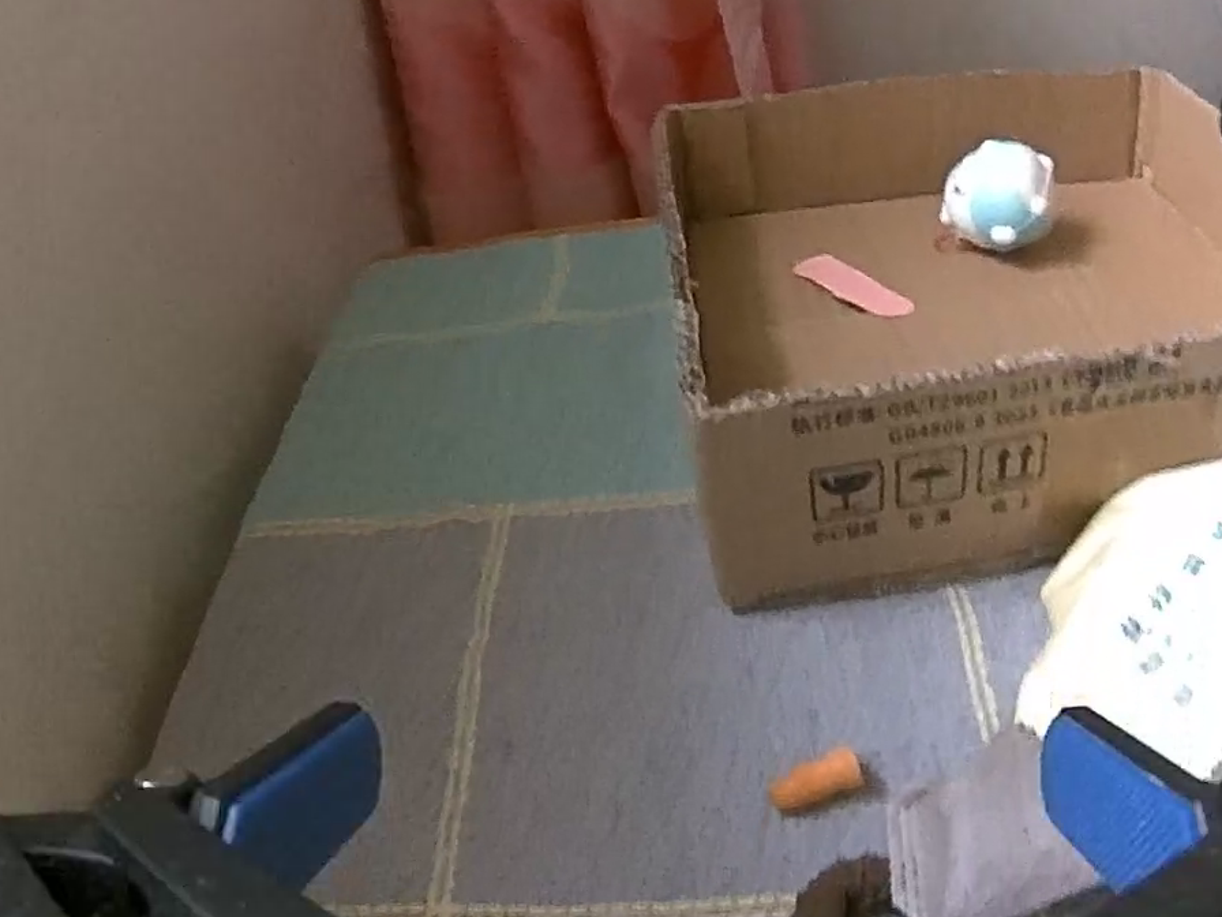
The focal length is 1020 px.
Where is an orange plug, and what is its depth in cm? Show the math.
Location: (814, 778)
Opposite edges: (770, 804), (863, 764)
Apparent span = √((863 − 770)² + (804 − 764)²) = 101 px
True span ≈ 2.6 cm
Distance from the camera = focal length × true span / apparent span = 1020 × 2.6 / 101 = 26.3 cm
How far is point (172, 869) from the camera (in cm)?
7.4
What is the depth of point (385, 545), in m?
0.349
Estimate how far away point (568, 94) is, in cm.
71.9
